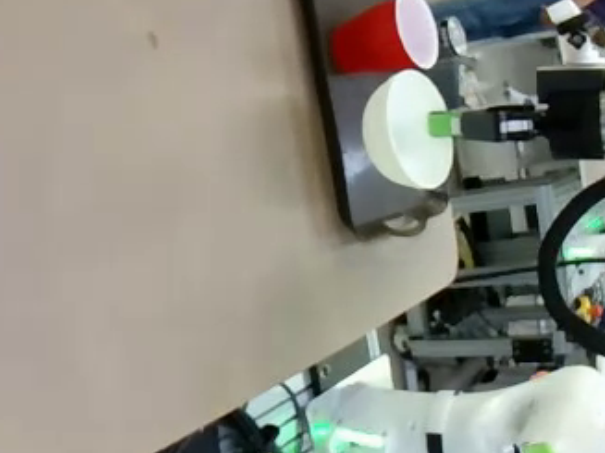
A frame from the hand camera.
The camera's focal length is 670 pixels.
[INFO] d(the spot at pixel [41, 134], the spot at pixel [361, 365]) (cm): 72.7
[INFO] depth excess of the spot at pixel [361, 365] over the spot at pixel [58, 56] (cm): 57.9
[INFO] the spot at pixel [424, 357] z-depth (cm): 274.9
